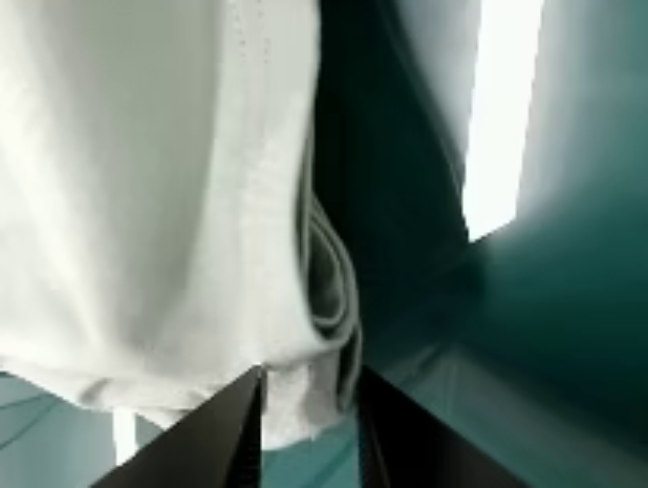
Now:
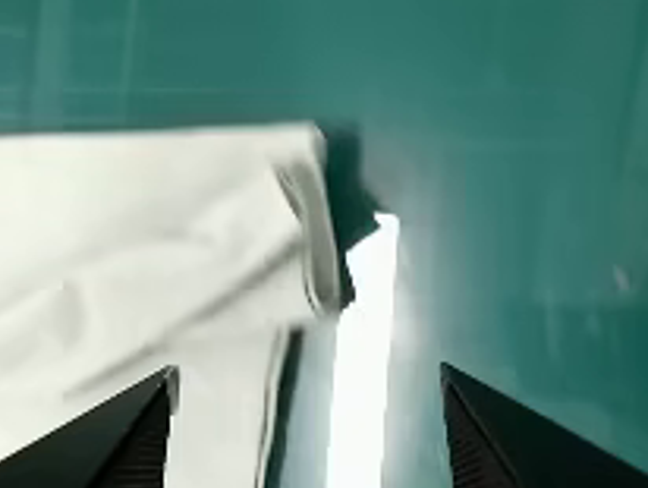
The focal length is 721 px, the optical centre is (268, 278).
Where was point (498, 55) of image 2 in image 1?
out of view
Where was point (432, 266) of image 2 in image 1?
out of view
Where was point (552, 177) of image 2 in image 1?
out of view
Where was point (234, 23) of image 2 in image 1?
out of view
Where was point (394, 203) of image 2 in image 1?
out of view
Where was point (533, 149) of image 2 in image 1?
out of view
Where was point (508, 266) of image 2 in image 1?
out of view
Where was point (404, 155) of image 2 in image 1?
out of view
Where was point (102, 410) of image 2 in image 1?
on the gripper
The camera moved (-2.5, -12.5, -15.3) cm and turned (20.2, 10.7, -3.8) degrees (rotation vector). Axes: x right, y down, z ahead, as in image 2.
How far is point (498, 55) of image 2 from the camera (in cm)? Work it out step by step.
In image 1: out of view, so can't triangulate
Estimated depth: about 29.4 cm
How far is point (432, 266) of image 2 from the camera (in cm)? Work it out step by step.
In image 1: out of view, so can't triangulate
Estimated depth: about 30.8 cm
